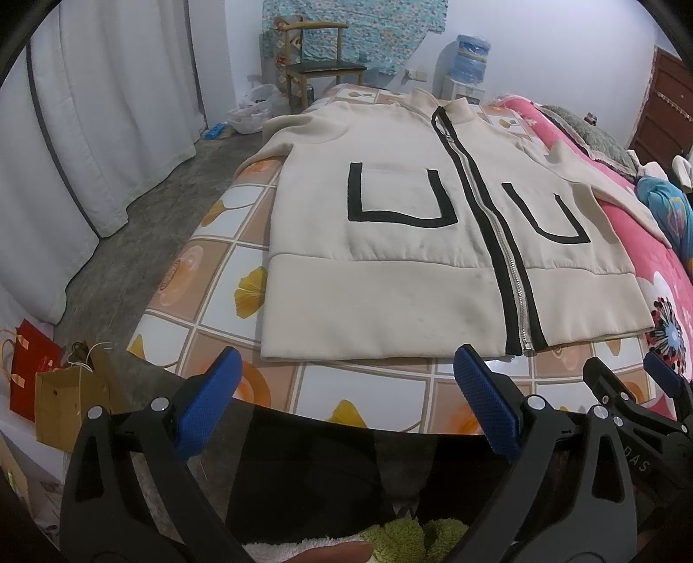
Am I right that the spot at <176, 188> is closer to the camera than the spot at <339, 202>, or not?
no
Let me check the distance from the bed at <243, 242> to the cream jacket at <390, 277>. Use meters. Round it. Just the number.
0.15
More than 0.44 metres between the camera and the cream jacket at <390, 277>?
no
